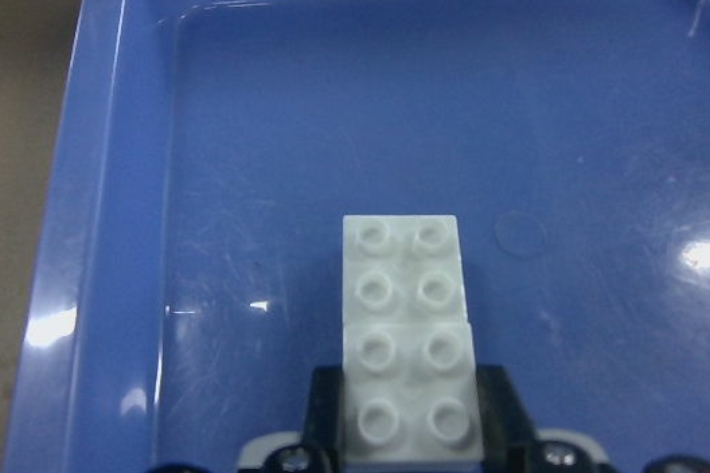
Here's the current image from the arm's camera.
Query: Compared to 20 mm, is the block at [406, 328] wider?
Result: Yes
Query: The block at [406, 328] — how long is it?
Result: 65 mm, roughly.
